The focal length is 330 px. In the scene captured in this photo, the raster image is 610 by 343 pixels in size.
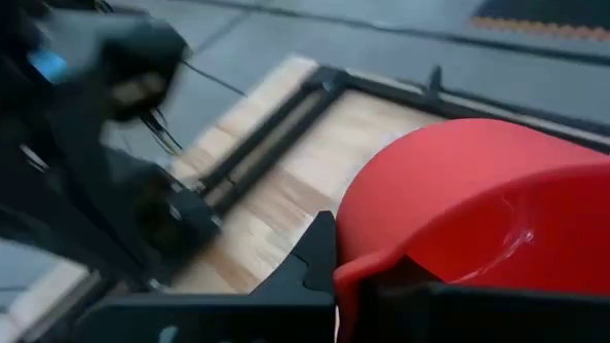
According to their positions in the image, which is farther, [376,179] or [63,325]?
[63,325]

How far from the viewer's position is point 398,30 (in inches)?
86.60

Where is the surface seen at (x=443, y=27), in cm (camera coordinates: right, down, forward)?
(86.2, -90.2, 208.3)

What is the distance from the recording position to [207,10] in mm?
3294

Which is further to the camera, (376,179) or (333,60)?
(333,60)

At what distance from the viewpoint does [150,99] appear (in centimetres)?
19.9

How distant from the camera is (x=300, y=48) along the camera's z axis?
2.366 metres

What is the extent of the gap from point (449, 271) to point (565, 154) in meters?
0.072

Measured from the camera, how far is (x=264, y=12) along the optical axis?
293.1 cm

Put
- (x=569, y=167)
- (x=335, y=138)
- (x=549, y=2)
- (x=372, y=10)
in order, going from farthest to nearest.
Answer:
1. (x=372, y=10)
2. (x=549, y=2)
3. (x=335, y=138)
4. (x=569, y=167)

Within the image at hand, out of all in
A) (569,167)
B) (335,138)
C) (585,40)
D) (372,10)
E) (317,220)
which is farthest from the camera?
(372,10)

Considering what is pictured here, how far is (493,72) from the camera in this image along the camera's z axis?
5.680 ft

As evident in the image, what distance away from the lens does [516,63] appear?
173.2 cm

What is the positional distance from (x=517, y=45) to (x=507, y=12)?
355mm

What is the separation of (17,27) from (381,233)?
0.530ft

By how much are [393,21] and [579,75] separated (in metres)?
1.139

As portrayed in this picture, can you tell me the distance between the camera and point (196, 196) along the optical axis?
466 millimetres

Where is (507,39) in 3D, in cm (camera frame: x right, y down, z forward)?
(113.0, -73.6, 185.8)

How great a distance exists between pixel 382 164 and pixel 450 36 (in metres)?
2.246

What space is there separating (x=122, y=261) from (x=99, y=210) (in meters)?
0.025

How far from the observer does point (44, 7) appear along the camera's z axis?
5.58 inches

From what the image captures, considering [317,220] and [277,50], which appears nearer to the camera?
[317,220]

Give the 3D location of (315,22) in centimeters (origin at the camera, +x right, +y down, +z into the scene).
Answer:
(8.3, -115.4, 257.3)
